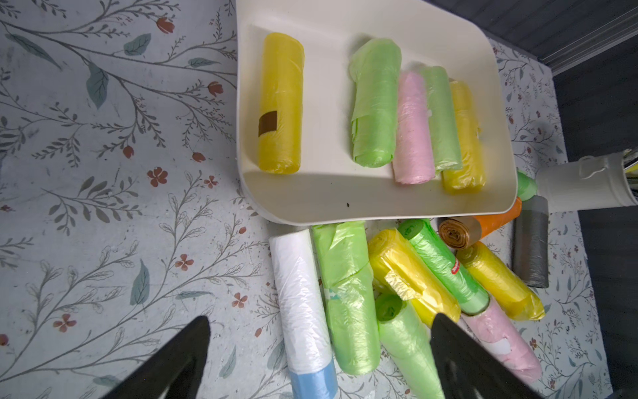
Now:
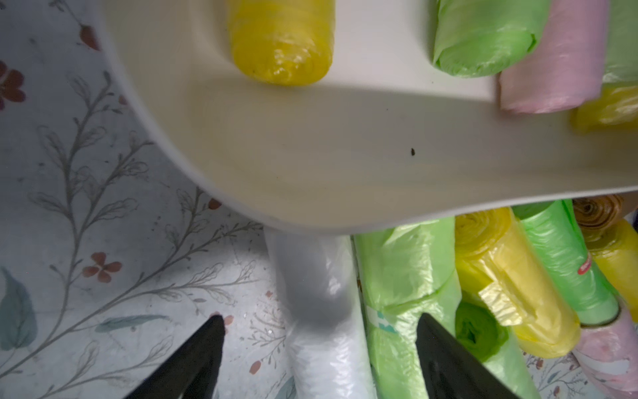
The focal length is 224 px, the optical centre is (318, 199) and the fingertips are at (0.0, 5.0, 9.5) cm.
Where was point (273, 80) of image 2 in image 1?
[274, 172]
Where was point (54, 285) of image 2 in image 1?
[161, 270]
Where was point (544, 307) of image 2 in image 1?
[427, 289]
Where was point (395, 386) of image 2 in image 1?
[340, 334]
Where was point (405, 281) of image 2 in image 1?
[341, 268]
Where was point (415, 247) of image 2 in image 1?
[344, 249]
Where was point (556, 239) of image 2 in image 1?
[431, 251]
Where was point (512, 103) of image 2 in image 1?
[398, 179]
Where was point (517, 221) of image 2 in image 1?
[406, 240]
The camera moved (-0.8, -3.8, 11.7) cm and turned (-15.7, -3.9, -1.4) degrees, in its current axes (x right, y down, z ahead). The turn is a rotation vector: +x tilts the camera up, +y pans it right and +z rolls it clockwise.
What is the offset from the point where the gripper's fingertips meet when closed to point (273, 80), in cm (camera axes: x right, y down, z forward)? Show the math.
Match in image 1: (274, 172)
Lens distortion: small, but non-square pixels can throw off triangulation
Depth by eye: about 10.6 cm
Right of the camera: about -2.1 cm
Down from the camera: about -5.3 cm
Offset = (right, down, depth) - fingertips = (-2.1, -5.3, 10.6) - (0.0, 5.0, 9.5) = (-2.1, -10.3, 1.1) cm
Between the fingers? no
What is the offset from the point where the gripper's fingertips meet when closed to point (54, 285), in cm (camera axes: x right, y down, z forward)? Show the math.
Match in image 1: (161, 270)
Lens distortion: small
With the camera's turn undone = (161, 270) rotated by (15.7, 3.9, 1.4) degrees = (188, 201)
Disparity in x = 188 - 54 = 134 px
Pixels from centre = 188 - 318 = -130 px
Depth = (focal length * move right - pixels from centre * move ahead) / disparity = (224 * (-0.8) - (-130) * 11.7) / 134 = (-179.2 - (-1521)) / 134 = 1341.8 / 134 = 10.0 cm
Right of the camera: about -11.9 cm
Down from the camera: about 3.6 cm
Offset = (right, down, depth) - fingertips = (-11.9, 3.6, 10.0) - (0.0, 5.0, 9.5) = (-11.9, -1.4, 0.5) cm
Between the fingers? no
